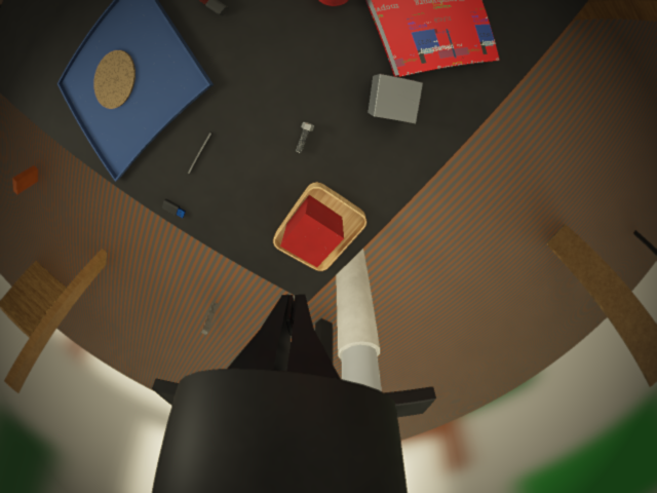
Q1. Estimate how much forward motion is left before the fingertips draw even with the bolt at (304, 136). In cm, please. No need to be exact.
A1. 22 cm

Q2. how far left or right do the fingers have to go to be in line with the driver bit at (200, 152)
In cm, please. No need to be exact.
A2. left: 15 cm

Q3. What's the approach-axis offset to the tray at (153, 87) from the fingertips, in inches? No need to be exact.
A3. 9 in

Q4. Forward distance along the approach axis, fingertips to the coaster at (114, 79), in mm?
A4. 231 mm

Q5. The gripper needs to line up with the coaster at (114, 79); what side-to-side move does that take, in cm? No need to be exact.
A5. left: 28 cm

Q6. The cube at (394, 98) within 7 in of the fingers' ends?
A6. no

